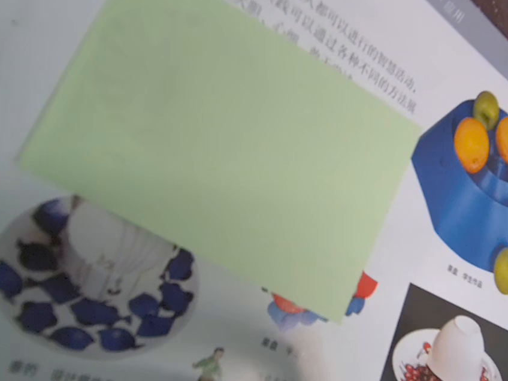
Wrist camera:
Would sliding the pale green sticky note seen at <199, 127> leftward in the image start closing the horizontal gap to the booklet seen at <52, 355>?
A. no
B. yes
B. yes
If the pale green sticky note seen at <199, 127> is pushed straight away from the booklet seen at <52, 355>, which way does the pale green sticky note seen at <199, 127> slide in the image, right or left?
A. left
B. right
B. right
